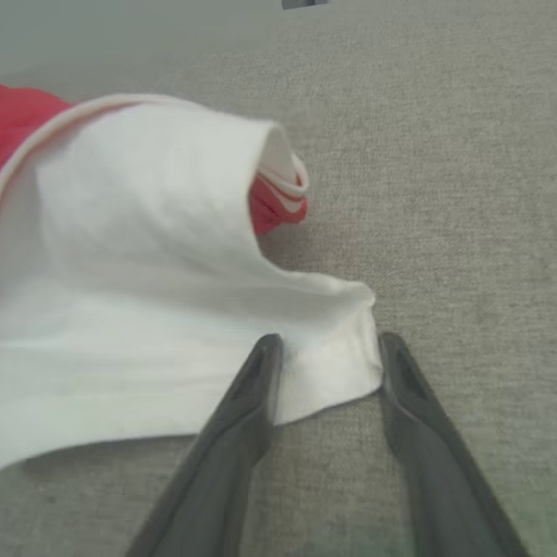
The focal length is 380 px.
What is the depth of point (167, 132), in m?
0.081
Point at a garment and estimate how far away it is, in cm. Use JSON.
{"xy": [87, 314], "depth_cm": 11.0}
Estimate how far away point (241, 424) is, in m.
0.079
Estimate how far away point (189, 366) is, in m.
0.105
